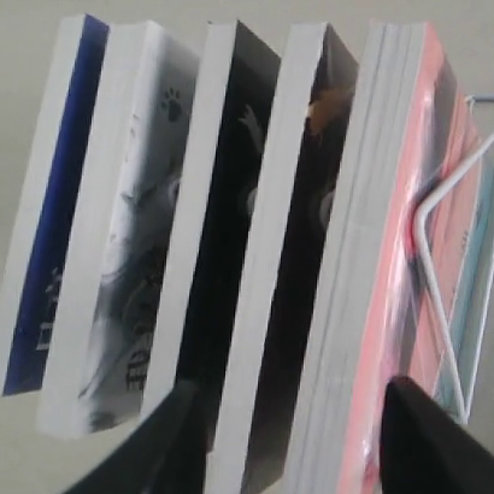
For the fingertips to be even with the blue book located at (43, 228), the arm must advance 4.4 in.
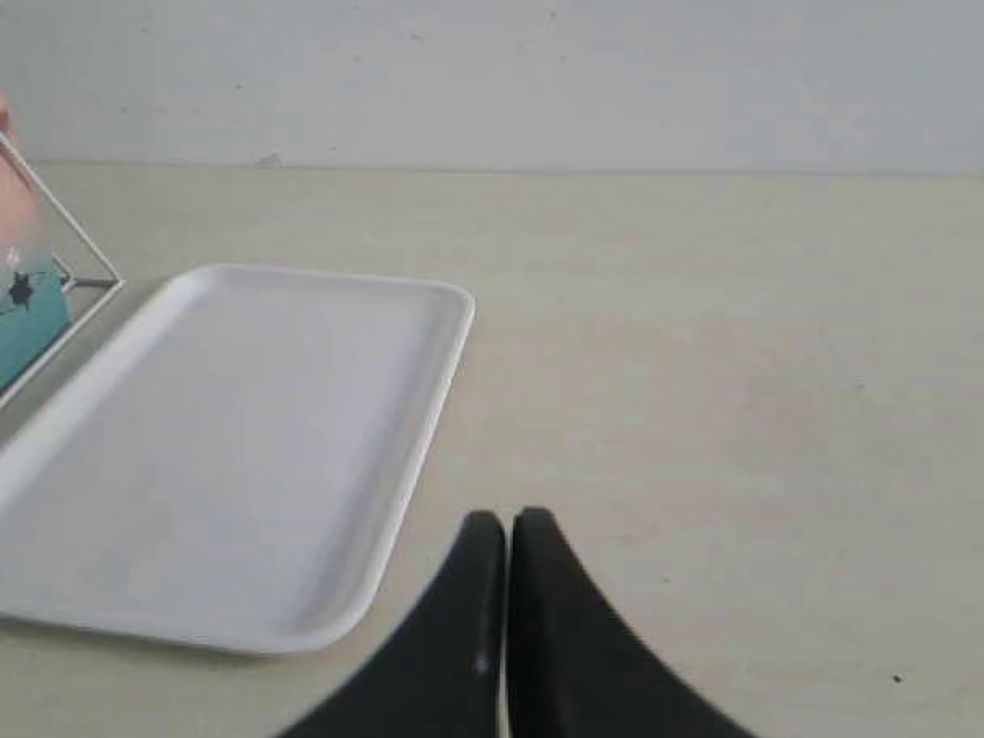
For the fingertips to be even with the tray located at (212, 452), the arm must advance 9.5 in.
